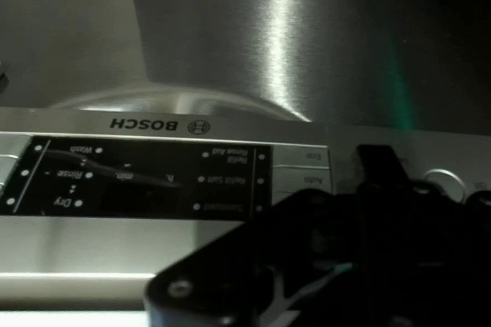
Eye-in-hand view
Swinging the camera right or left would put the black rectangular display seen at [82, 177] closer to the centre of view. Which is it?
Left.
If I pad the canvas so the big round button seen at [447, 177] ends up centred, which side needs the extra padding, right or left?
Right.
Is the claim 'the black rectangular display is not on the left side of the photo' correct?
No.
